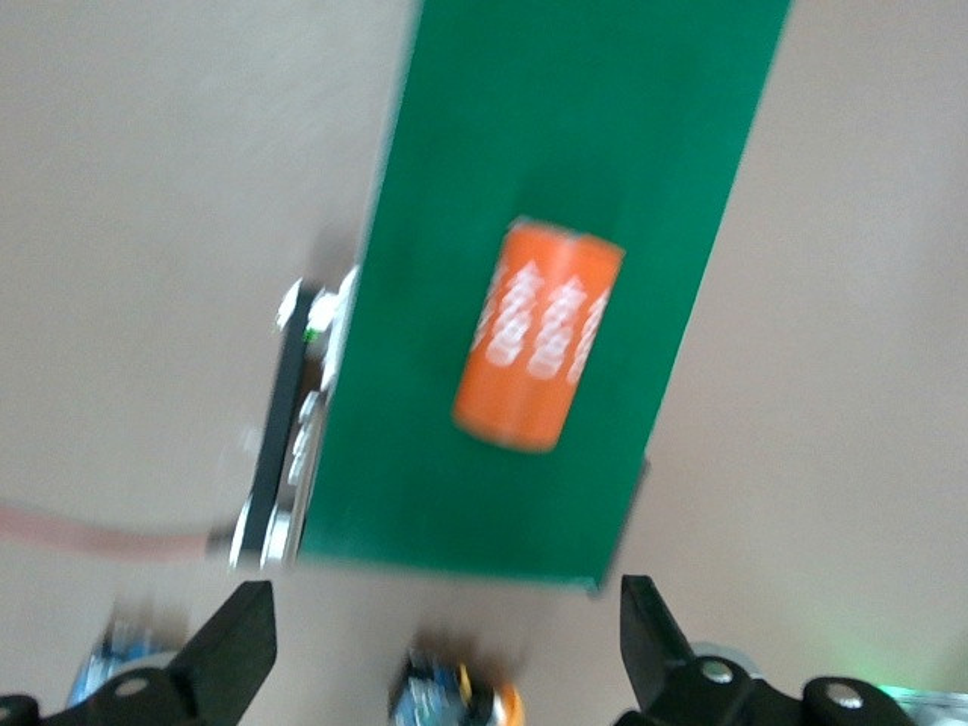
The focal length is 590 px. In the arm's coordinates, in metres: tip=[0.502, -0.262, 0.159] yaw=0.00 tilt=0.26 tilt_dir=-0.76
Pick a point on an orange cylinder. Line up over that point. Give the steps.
Orange cylinder: pixel (555, 273)
Where the gripper would land: (421, 451)
Offset right in the picture ≈ 0.055 m
Offset up in the picture ≈ 0.078 m
Picture right, in the arm's axes = (cos(yaw), sin(yaw)) = (cos(0.00), sin(0.00)) = (1.000, 0.000)
Picture up, in the arm's axes = (-sin(yaw), cos(yaw)) = (0.000, 1.000)
Move = offset right · picture right + offset up · picture up = 0.055 · (1.000, 0.000) + 0.078 · (0.000, 1.000) = (0.055, 0.078) m
New position = tip + move = (0.502, -0.262) + (0.055, 0.078) = (0.557, -0.184) m
Distance to move = √(0.055² + 0.078²) = 0.095 m
Lined up to begin with (within 0.02 m)? 0.095 ≥ 0.02, so no
